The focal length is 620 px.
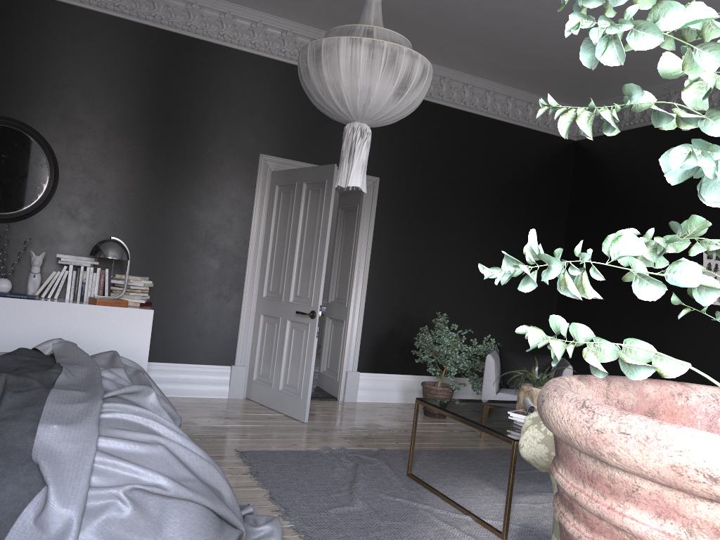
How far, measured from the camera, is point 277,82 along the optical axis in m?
6.47

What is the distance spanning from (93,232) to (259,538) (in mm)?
3828

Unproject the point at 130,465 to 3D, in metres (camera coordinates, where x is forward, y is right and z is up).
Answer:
(2.27, -0.84, -0.67)

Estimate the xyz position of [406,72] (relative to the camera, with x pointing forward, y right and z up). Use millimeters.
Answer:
(3336, 246, 1126)

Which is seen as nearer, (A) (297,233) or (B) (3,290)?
(B) (3,290)

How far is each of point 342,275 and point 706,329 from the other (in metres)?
3.88

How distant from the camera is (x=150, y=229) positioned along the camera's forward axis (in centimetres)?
601

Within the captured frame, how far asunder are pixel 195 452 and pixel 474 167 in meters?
5.73

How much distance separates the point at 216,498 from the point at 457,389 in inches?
168

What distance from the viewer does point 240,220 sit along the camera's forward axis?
20.9 feet

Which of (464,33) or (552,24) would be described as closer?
(552,24)

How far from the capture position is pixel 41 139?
18.1 feet

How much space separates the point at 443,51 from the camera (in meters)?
6.71

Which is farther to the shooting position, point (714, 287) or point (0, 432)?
point (0, 432)

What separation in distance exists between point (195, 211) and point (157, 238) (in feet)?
1.50

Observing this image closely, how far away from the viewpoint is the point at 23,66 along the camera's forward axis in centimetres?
549

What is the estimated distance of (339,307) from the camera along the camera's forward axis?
7.21m

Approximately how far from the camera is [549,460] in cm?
216

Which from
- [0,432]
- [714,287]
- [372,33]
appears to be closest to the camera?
[714,287]

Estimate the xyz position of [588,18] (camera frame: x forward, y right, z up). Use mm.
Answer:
(465, 170, 197)

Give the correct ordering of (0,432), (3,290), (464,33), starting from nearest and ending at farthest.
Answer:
(0,432), (3,290), (464,33)

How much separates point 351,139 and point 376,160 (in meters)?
3.48

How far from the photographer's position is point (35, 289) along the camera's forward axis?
210 inches
